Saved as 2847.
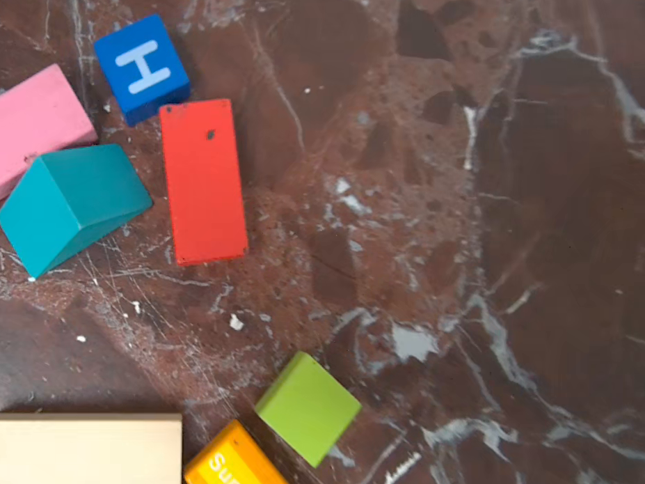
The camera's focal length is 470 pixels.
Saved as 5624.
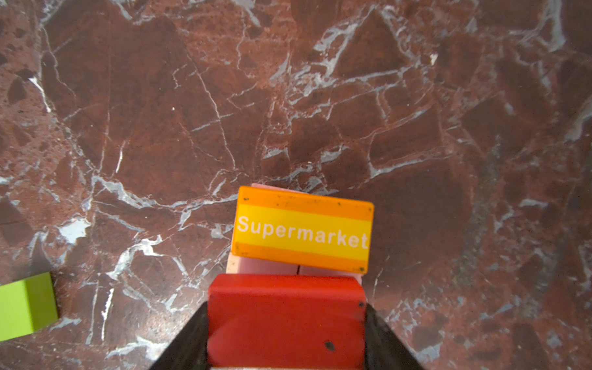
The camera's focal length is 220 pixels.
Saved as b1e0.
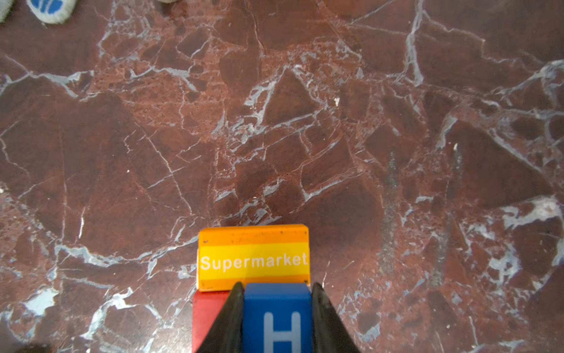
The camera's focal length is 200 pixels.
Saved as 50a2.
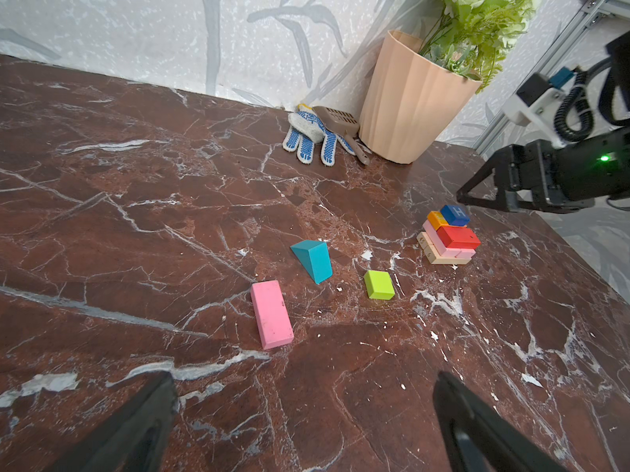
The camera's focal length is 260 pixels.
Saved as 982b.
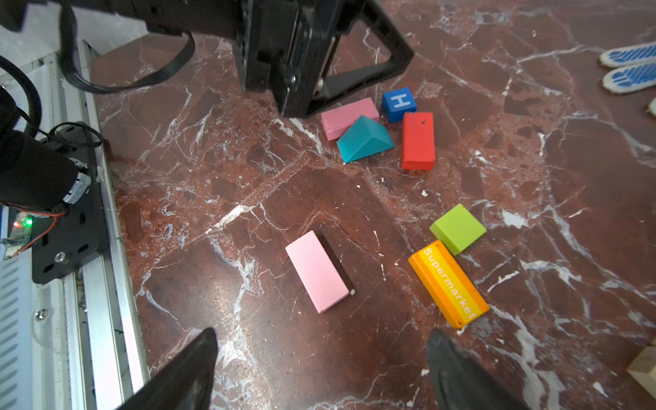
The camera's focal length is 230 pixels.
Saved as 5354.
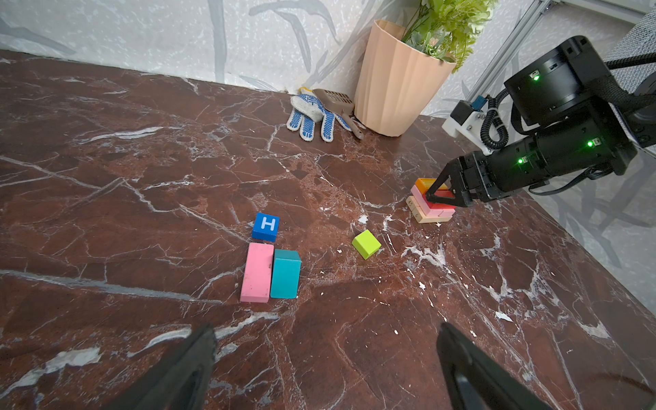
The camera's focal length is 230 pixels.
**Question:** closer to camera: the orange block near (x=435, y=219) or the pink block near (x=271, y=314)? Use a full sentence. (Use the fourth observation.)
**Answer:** The nearer to the camera, of the orange block near (x=435, y=219) and the pink block near (x=271, y=314), is the pink block.

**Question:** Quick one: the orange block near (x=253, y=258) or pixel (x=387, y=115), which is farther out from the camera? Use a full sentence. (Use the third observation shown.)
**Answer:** Depth comparison of pixel (x=387, y=115) and the orange block near (x=253, y=258): the farther is pixel (x=387, y=115).

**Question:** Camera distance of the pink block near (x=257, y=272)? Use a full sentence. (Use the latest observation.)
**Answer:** The distance from the camera to the pink block near (x=257, y=272) is 25.7 centimetres.

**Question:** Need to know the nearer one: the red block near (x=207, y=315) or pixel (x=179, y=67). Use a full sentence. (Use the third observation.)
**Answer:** Between the red block near (x=207, y=315) and pixel (x=179, y=67), the one that comes first in depth is the red block near (x=207, y=315).

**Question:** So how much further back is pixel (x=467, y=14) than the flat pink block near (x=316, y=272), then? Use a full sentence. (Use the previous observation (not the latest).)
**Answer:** The camera's distance to pixel (x=467, y=14) is greater than its distance to the flat pink block near (x=316, y=272) by 13.2 centimetres.

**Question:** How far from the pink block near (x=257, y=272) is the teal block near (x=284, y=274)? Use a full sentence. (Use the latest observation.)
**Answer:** The distance from the teal block near (x=284, y=274) to the pink block near (x=257, y=272) is 3.0 centimetres.

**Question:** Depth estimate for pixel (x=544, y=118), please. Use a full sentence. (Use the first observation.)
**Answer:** The camera is separated from pixel (x=544, y=118) by 25.1 centimetres.

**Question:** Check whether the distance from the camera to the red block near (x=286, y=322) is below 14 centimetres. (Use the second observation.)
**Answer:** Yep.

